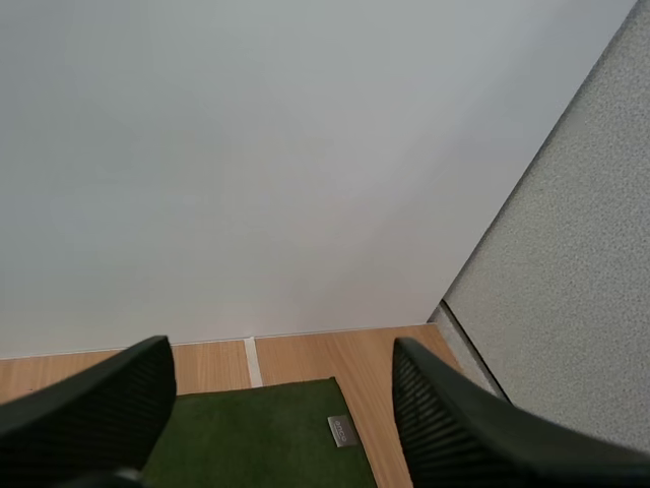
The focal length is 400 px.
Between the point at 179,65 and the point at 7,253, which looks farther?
the point at 7,253

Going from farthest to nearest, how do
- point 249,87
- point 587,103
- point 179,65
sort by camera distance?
point 587,103
point 249,87
point 179,65

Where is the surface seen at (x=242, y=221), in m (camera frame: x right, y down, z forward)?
(-0.074, -0.022, 0.334)

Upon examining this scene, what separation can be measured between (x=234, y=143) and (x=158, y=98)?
57mm

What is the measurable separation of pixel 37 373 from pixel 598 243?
21.36 inches

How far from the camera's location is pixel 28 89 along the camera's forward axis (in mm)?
223

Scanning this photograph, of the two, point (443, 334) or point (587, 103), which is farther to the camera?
point (443, 334)

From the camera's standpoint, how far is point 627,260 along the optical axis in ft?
1.10

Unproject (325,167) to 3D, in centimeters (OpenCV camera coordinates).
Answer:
(-0.3, -6.6, 32.5)

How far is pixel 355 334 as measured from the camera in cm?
52.5

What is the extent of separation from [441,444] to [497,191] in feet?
1.27

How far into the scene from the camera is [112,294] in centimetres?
34.1

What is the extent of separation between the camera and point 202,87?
0.25 meters

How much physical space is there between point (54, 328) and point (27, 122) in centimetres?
19.7

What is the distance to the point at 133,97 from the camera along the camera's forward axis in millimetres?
243

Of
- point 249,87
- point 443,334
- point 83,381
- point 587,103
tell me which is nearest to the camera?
point 83,381

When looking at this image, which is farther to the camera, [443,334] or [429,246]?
[443,334]

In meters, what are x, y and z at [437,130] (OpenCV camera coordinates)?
(0.092, -0.100, 0.337)

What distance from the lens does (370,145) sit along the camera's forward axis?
32.5 cm

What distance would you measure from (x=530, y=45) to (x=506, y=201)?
6.88 inches

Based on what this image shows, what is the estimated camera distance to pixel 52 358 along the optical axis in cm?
38.7

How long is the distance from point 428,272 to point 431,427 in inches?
16.01

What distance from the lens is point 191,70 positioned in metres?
0.24
